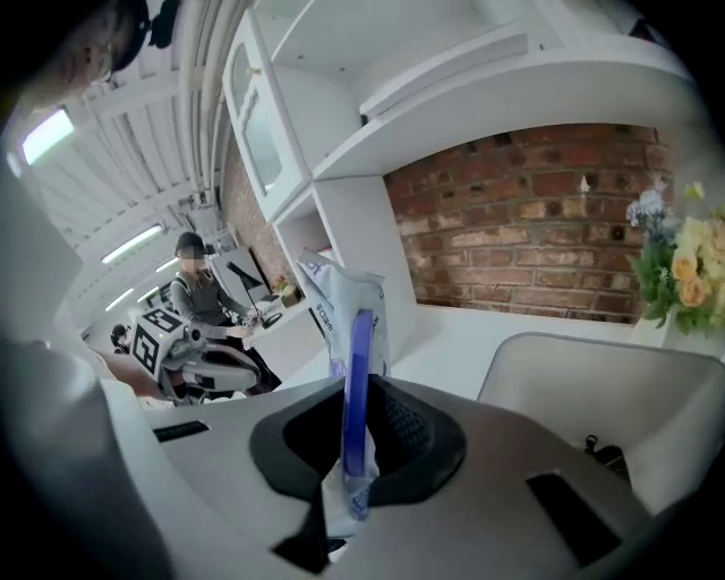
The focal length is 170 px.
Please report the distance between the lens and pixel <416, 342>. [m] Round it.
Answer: about 0.53 m
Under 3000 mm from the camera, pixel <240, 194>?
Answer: yep
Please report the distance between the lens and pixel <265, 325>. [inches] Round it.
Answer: about 45 in
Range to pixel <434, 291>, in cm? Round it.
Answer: about 59 cm
